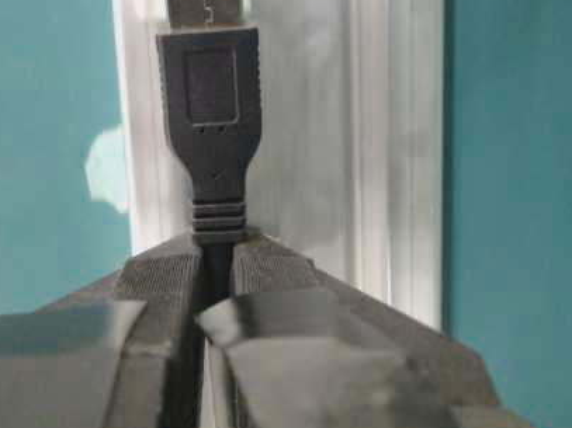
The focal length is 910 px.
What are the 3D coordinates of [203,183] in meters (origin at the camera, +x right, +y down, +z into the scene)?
(-0.012, -0.005, 0.136)

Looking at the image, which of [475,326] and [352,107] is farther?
[475,326]

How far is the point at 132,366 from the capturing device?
0.294 feet

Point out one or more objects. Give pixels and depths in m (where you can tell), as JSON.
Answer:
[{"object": "aluminium rail", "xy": [378, 76], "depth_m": 0.176}, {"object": "USB cable", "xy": [211, 104]}]

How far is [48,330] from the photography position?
0.098m

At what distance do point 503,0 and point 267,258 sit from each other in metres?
0.092

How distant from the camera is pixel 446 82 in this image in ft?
0.637

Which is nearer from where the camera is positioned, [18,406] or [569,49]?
[18,406]

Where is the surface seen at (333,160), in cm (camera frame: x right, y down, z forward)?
(0.9, -1.1, 18.2)

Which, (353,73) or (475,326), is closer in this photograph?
(353,73)

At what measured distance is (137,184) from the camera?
18.9 centimetres

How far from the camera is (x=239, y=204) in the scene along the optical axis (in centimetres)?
13.8

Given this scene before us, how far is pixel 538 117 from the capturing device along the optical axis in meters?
0.198

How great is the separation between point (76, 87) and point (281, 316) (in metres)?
0.103

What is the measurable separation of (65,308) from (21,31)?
9.6 centimetres

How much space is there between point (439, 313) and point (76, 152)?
8.3 centimetres

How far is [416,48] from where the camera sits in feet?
0.574

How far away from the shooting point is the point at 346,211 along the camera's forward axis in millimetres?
184
